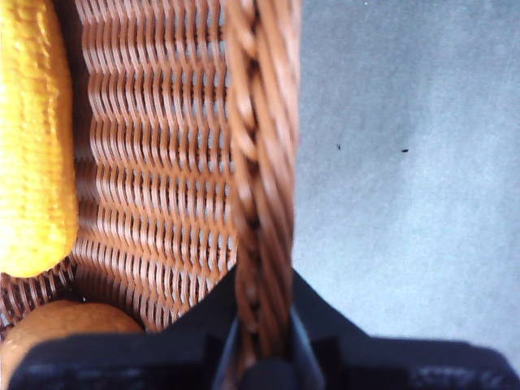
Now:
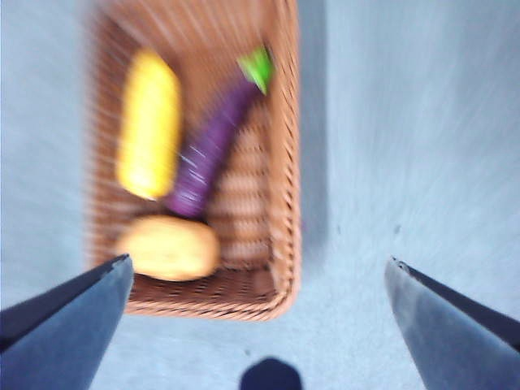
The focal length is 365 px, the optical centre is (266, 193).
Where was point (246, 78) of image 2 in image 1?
out of view
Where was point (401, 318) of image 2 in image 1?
moved
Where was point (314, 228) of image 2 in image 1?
[311, 143]
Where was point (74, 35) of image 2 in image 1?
out of view
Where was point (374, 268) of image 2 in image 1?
[373, 192]
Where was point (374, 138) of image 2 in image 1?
[396, 40]
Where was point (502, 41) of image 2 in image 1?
out of view
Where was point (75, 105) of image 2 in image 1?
out of view
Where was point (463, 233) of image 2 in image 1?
[474, 161]
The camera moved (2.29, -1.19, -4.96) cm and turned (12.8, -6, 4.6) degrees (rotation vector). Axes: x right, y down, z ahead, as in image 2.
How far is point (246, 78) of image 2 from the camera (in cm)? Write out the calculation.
Match in image 1: out of view, so can't triangulate
Estimated depth ≈ 32.9 cm
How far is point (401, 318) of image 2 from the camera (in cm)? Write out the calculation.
Match in image 1: it moved, so can't triangulate
Estimated depth ≈ 10.1 cm
